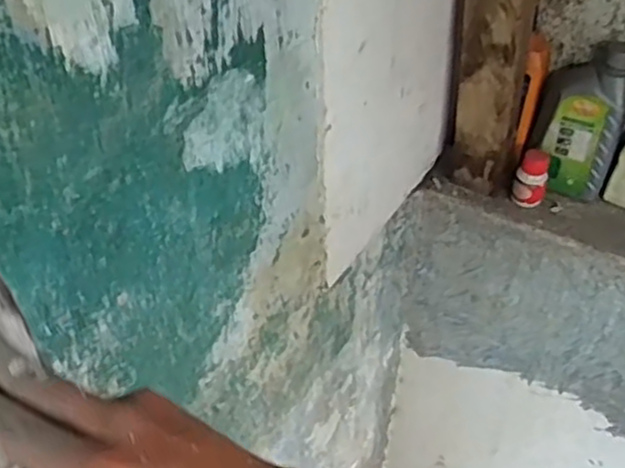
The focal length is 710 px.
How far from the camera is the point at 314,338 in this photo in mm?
857

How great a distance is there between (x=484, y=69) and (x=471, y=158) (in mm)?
136

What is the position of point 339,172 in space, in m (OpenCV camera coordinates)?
(0.029, -0.064, 0.746)

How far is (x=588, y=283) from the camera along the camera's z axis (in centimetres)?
93.4

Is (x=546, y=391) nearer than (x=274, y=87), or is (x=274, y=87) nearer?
(x=274, y=87)

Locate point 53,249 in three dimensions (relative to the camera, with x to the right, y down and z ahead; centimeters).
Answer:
(-15.8, 1.0, 44.1)

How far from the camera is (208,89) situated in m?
0.521

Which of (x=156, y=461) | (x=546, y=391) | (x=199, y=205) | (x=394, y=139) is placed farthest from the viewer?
(x=546, y=391)

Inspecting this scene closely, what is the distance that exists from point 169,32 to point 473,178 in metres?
0.607

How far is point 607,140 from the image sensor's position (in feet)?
2.994

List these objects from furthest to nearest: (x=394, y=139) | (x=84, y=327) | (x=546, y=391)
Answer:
1. (x=546, y=391)
2. (x=394, y=139)
3. (x=84, y=327)

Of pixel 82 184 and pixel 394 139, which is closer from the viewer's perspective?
pixel 82 184

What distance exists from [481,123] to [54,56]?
636mm

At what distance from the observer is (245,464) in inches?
13.03

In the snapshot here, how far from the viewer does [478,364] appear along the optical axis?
1.132 m

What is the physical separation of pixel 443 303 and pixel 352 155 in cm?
42.5

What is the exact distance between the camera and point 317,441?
0.991 m

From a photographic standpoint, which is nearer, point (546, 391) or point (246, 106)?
point (246, 106)

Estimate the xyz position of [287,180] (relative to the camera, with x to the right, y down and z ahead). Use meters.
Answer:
(-0.023, -0.049, 0.666)

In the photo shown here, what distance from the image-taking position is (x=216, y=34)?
1.664 ft

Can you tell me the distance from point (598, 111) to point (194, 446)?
746 mm

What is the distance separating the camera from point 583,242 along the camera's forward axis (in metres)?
0.923

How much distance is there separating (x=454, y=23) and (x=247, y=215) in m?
0.403
